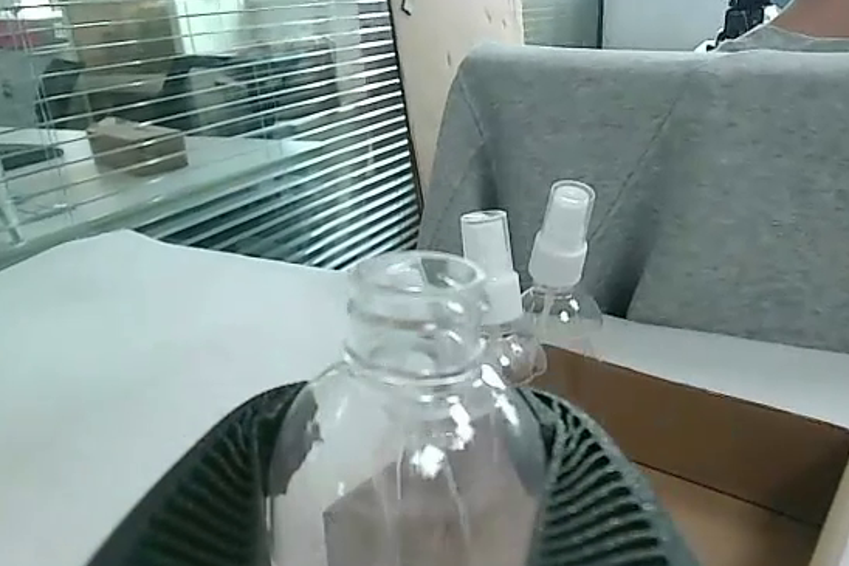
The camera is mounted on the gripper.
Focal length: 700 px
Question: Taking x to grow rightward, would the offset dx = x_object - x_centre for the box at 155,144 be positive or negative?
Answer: Negative.

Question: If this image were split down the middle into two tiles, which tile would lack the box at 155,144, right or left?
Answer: Right.

